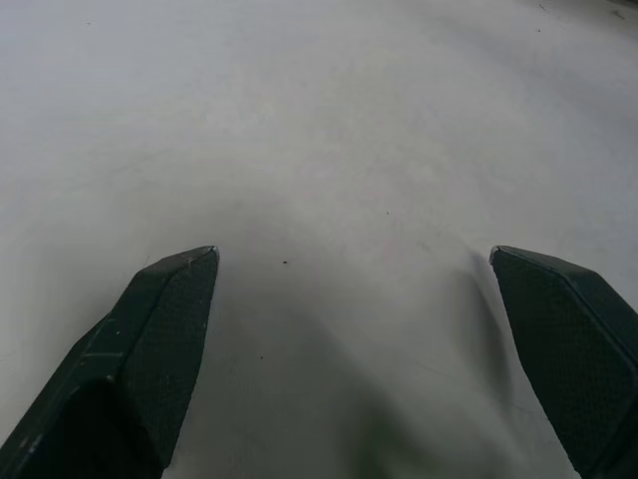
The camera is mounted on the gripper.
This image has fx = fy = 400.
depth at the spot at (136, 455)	6.3 cm
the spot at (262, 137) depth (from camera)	13.6 cm
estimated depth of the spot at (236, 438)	8.3 cm
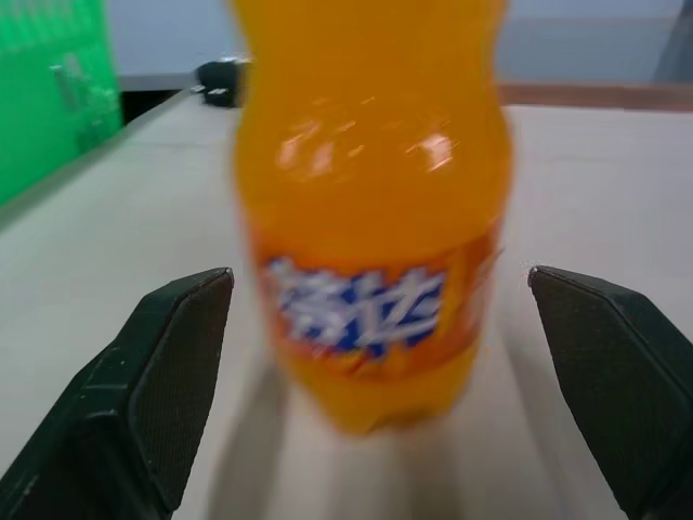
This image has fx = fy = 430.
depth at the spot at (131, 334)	6.6 cm
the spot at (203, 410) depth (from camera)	8.2 cm
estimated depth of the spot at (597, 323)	7.5 cm
